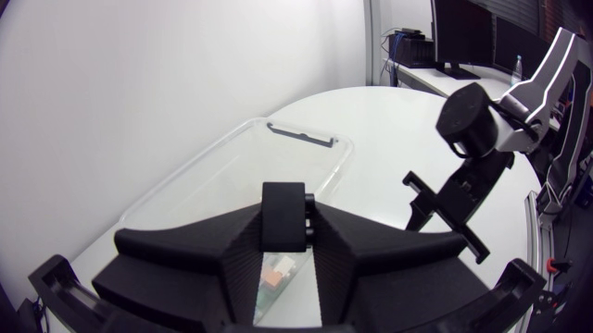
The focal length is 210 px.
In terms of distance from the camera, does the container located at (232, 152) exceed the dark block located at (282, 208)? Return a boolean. True
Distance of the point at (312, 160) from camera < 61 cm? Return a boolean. True
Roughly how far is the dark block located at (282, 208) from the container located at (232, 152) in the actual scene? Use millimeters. Around 249 mm
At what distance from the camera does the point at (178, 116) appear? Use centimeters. Around 51.0 cm
